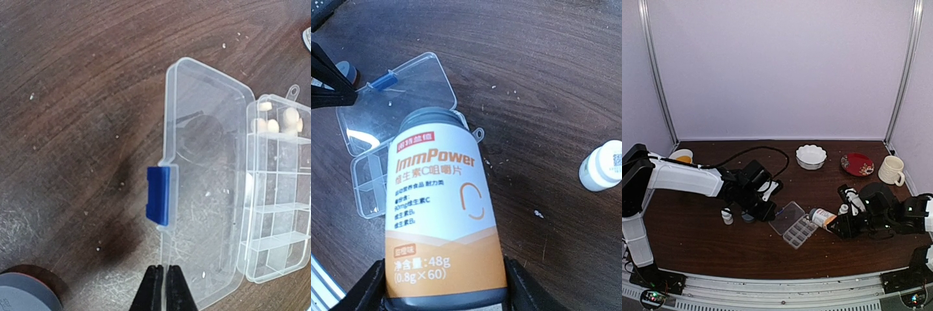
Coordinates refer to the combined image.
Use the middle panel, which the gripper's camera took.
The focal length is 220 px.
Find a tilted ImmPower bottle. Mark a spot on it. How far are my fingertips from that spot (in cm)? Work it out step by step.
Where the fingertips would meet: at (446, 271), depth ≈ 9.2 cm
Tilted ImmPower bottle: at (440, 195), depth ≈ 8.4 cm
Ahead = object depth − fingertip depth = 8.4 − 9.2 = -0.8 cm
Right of the fingertips ≈ -0.3 cm
Down from the fingertips ≈ -3.9 cm
Total distance = √(ahead² + right² + down²) = √((-0.8)² + (-0.3)² + (-3.9)²) = 4.0 cm
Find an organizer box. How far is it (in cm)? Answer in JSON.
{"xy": [372, 178], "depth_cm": 21.8}
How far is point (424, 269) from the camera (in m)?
0.07
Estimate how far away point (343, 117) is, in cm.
24.6
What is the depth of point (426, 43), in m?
0.25
